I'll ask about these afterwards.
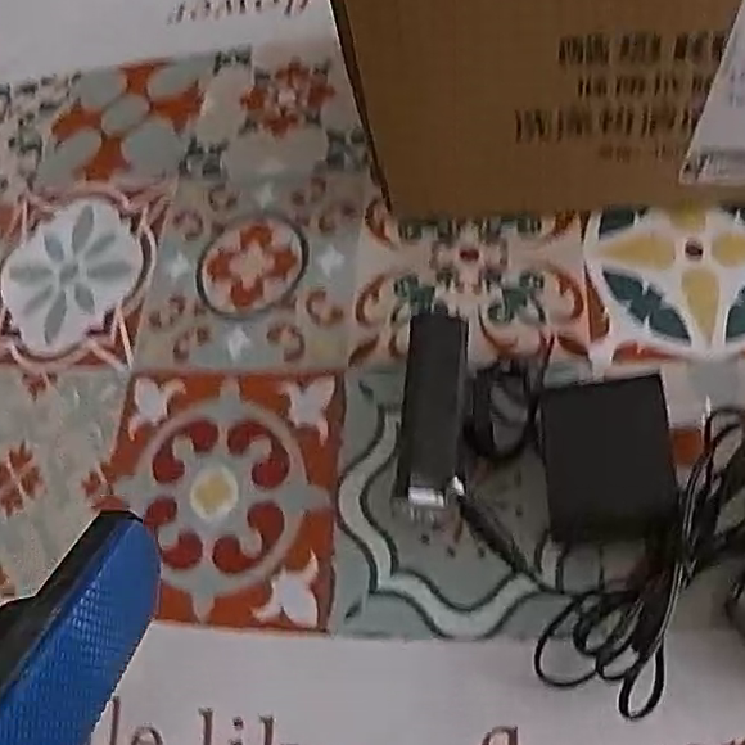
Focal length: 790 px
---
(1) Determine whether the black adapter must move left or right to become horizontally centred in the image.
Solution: left
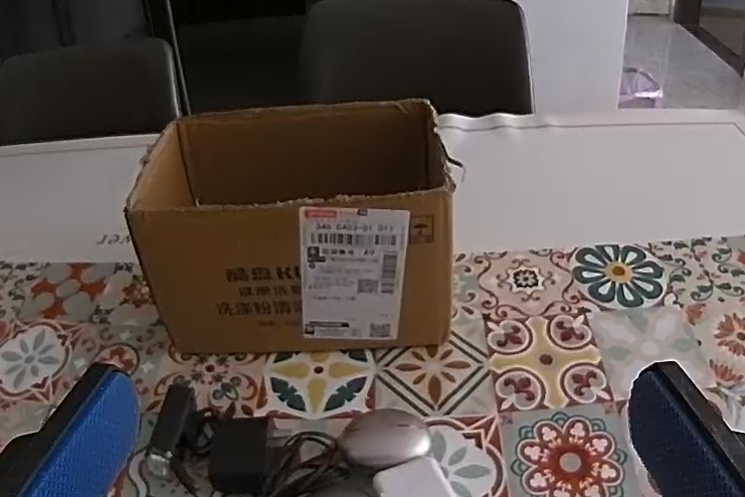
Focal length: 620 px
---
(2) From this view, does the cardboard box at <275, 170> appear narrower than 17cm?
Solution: No.
